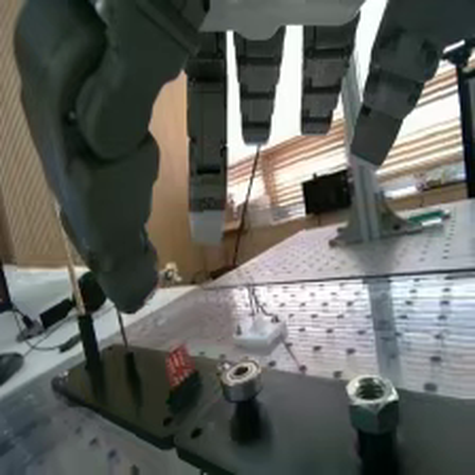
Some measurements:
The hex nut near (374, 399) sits 11.9 cm from the camera.
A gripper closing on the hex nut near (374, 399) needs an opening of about 1.7 cm.
